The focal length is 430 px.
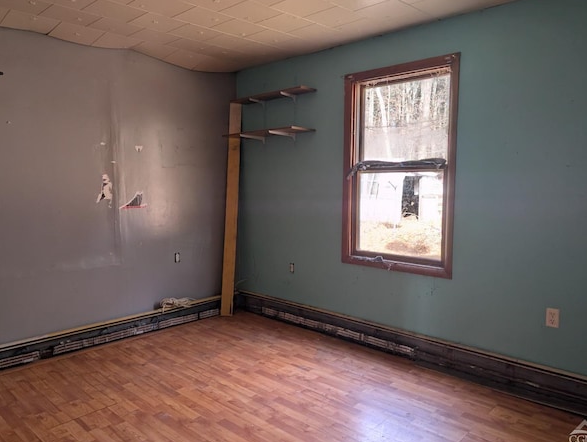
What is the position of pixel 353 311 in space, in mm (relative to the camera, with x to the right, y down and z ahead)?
(514, 777, 3716)

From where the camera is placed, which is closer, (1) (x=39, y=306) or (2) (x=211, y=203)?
(1) (x=39, y=306)

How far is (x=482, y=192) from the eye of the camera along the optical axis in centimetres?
294

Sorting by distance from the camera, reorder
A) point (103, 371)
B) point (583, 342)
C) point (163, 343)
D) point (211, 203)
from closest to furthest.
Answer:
point (583, 342) < point (103, 371) < point (163, 343) < point (211, 203)

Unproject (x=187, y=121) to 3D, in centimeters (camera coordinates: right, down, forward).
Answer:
(-105, -98, 422)

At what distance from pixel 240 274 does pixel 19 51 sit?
281 cm

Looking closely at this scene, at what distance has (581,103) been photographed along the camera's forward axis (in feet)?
8.36

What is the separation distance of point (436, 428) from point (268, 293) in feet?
7.62

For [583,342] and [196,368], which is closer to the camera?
[583,342]

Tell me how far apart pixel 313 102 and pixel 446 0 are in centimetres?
144

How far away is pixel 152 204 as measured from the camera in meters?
3.99

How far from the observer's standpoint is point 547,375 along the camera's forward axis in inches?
106

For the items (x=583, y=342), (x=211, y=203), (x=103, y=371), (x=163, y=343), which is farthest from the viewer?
(x=211, y=203)

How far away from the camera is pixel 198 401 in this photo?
269 centimetres

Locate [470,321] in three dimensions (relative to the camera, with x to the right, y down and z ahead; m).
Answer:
(1.24, 0.70, 3.05)

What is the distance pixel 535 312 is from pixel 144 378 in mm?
2644

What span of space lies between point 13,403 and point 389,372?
2.47 m

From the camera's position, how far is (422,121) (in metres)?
3.25

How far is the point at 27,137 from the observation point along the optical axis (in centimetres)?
320

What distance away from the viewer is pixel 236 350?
3.53 metres

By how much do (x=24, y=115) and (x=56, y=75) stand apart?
16.2 inches

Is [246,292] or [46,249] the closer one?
[46,249]

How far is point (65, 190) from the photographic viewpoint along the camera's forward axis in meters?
3.41
